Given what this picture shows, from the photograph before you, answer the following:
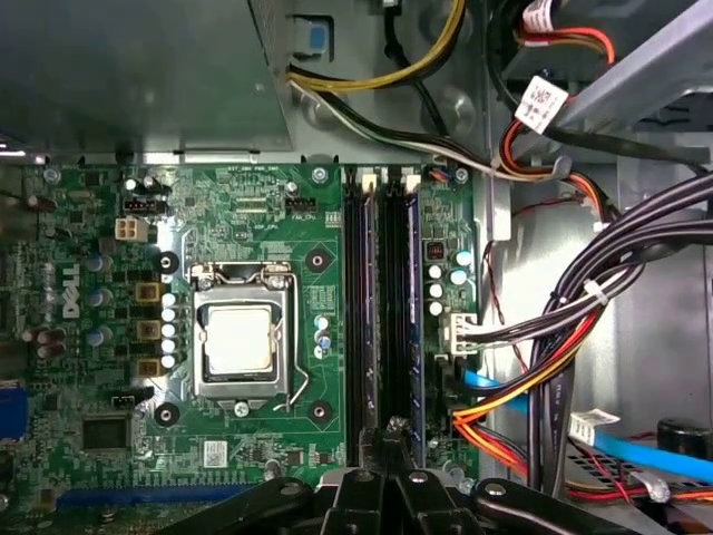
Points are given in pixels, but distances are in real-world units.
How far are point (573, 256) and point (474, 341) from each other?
0.095m

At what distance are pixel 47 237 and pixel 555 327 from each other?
0.238 meters

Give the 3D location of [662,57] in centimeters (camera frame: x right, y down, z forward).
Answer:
(7.9, -5.6, 11.3)

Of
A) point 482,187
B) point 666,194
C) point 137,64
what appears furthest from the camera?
point 482,187

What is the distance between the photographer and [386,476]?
12.4cm

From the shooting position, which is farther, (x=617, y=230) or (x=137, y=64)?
(x=617, y=230)

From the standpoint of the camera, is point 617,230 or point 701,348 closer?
point 617,230

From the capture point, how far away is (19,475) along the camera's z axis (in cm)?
21.1

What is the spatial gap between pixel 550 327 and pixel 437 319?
0.058m

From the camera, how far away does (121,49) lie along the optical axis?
13.1cm

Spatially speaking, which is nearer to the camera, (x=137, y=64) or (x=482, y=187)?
(x=137, y=64)

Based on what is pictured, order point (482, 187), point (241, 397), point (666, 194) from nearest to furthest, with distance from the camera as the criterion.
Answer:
point (666, 194) < point (241, 397) < point (482, 187)

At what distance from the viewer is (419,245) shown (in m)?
0.205

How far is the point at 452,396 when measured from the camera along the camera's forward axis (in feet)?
0.693

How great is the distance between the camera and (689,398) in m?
0.249

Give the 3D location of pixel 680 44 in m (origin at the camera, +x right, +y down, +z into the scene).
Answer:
(0.079, -0.056, 0.107)

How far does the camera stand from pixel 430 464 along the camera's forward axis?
0.702 feet

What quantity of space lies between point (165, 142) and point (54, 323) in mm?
105

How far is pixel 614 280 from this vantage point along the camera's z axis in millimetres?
170

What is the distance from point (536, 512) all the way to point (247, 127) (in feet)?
0.586

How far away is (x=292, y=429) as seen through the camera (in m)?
0.218

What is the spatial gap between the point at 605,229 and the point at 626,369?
11.3cm

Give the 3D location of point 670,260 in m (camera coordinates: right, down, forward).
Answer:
(0.183, -0.008, 0.254)
